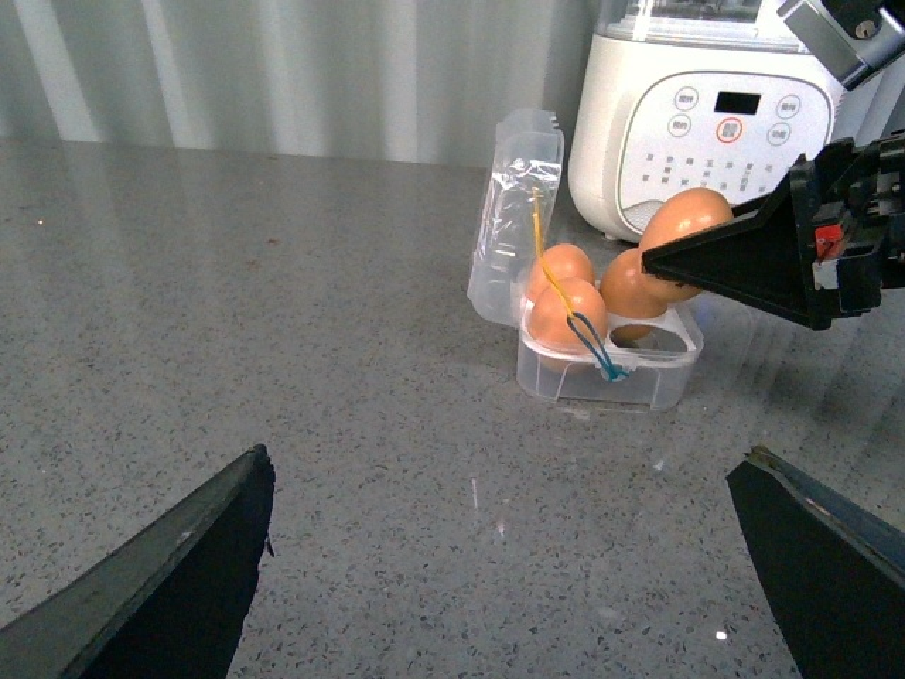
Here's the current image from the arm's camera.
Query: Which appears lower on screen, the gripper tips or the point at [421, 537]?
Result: In the camera image, the point at [421, 537] appears lower than the gripper tips.
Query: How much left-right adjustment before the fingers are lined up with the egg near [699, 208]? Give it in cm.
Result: 11.4 cm right, more or less.
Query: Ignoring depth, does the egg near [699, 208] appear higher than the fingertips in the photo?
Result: Yes.
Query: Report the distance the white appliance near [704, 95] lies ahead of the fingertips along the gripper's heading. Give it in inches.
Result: 14.8 in or so.
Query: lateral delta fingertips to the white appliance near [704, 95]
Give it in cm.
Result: 17.9 cm right, roughly.
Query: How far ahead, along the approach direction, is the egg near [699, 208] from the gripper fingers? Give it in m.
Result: I'd say 0.199 m.
